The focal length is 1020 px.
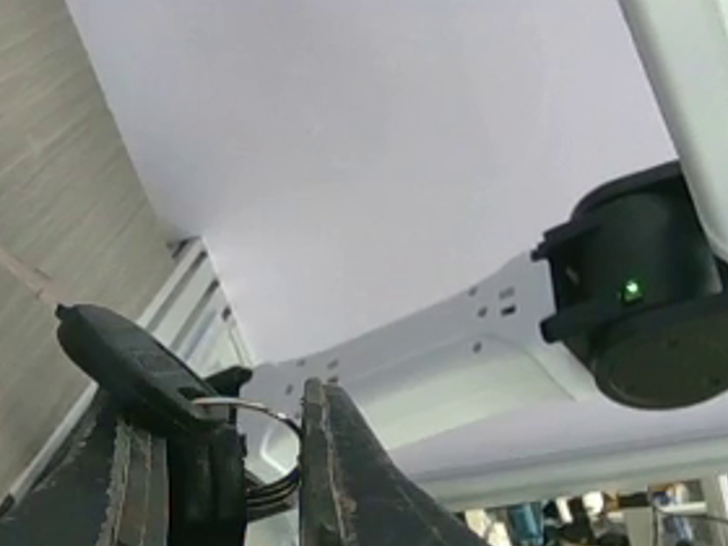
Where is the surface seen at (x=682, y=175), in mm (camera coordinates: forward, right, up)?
(433, 130, 40)

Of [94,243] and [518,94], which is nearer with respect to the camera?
[94,243]

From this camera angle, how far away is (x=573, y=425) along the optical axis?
946 mm

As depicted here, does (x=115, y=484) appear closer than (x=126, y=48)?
Yes

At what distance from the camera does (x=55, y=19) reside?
0.751 meters

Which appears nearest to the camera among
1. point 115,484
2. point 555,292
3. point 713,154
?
point 115,484

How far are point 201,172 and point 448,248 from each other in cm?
22.2

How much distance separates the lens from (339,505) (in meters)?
0.094

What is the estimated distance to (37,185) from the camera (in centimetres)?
67.8

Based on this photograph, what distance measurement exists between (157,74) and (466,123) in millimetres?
257

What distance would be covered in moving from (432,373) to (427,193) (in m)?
0.382

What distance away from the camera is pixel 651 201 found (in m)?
0.440

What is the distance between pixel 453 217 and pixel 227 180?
0.196 m

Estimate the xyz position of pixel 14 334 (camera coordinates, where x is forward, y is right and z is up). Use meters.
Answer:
(0.616, -0.217, -0.038)

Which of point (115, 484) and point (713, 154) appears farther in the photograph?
point (713, 154)

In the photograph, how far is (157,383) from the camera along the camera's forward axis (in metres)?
0.130

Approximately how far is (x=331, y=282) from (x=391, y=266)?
0.057 meters

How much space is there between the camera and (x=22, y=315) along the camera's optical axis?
626 mm

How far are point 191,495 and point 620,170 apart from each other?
28.72 inches

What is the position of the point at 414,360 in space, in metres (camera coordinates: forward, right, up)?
(0.504, 0.024, -0.043)

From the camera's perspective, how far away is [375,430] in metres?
0.523

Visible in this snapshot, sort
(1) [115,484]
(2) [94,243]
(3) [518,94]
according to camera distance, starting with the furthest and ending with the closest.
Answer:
(3) [518,94] → (2) [94,243] → (1) [115,484]

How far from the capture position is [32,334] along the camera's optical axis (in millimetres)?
635
